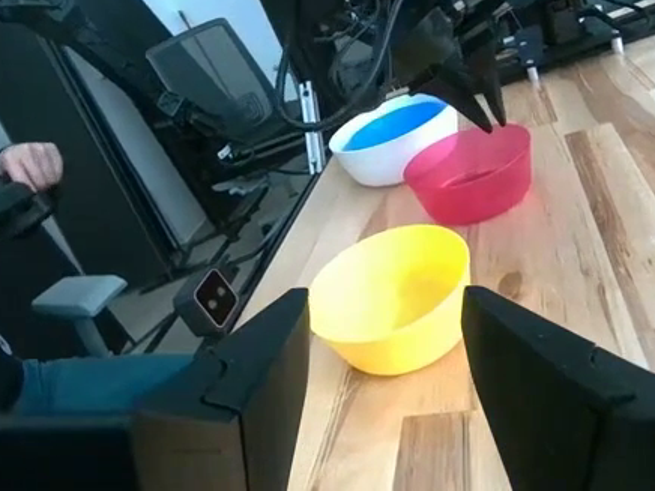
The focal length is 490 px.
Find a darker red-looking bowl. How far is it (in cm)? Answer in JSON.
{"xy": [473, 162], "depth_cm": 50.5}
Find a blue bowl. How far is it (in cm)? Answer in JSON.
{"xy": [406, 114], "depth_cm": 63.9}
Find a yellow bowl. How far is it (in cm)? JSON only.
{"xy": [386, 290], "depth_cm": 38.6}
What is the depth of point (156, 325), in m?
2.530
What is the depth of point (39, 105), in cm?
250.9
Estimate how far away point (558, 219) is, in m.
0.388
